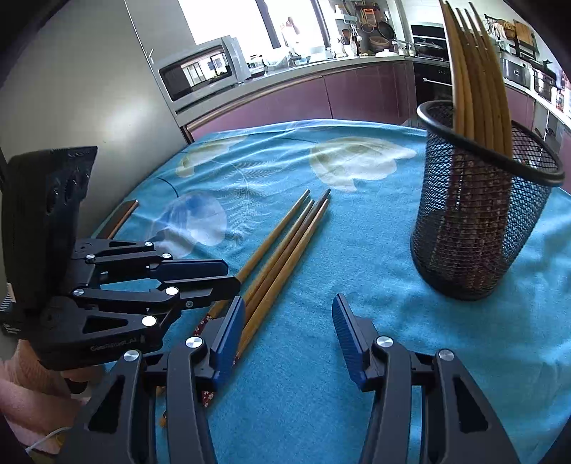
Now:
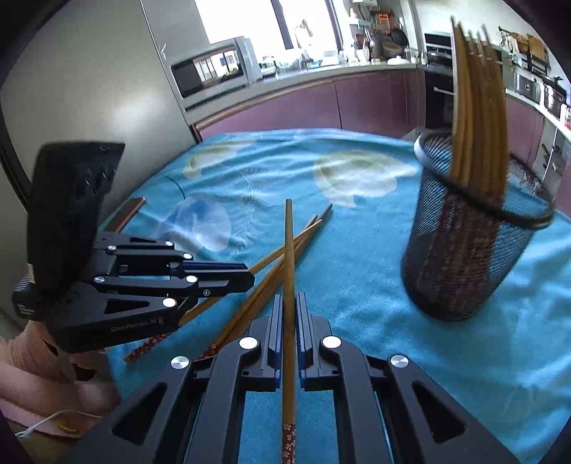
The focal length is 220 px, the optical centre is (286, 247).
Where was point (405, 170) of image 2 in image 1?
[403, 153]
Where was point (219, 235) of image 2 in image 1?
[215, 229]
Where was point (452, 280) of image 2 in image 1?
[468, 256]
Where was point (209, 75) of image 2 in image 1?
[198, 79]
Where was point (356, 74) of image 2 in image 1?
[345, 69]
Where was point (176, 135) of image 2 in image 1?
[167, 137]
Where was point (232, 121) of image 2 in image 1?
[223, 121]
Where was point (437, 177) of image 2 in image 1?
[443, 137]
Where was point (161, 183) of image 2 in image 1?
[154, 185]
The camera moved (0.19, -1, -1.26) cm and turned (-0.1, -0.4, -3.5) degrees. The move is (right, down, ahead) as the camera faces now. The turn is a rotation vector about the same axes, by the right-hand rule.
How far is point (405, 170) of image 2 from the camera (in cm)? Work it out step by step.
Same point in image 1: (403, 153)
Lens distortion: too large to triangulate
Depth by eye: about 23.1 cm
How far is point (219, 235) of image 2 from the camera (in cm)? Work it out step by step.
Same point in image 1: (215, 229)
Lens distortion: small
With the camera's turn undone = (215, 229) rotated by (0.1, 0.4, 3.5) degrees = (218, 224)
Parallax in y = 224 - 235 = -11 px
Pixels from centre = 224 - 247 = -23 px
Depth = (focal length * move down - pixels from centre * move ahead) / parallax = (220 * (-1) - (-23) * (-1.26)) / (-11) = (-220 - 28.98) / (-11) = -248.98 / (-11) = 22.6 cm
